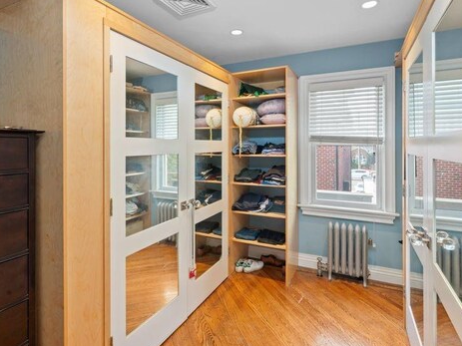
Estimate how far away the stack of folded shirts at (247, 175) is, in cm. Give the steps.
Endpoints: (235, 175), (262, 175)
Real size ≈ 31.6 cm
Size in pixels = 262 - 235 = 27 px
Focal length ≈ 260 px
Depth = focal length * real size / size in pixels = 260 * 31.6 / 27 = 304.3 cm
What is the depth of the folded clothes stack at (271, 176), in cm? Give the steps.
Endpoints: (261, 179), (285, 179)
Real size ≈ 27.7 cm
Size in pixels = 285 - 261 = 24 px
Depth = focal length * real size / size in pixels = 260 * 27.7 / 24 = 300.1 cm
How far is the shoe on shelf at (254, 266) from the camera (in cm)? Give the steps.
Endpoints: (243, 266), (263, 266)
Real size ≈ 23.7 cm
Size in pixels = 263 - 243 = 20 px
Depth = focal length * real size / size in pixels = 260 * 23.7 / 20 = 308.1 cm
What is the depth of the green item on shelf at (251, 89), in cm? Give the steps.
Endpoints: (238, 89), (267, 93)
Real size ≈ 33.1 cm
Size in pixels = sqrt((267 - 238)^2 + (93 - 89)^2) = 29 px
Depth = focal length * real size / size in pixels = 260 * 33.1 / 29 = 296.8 cm
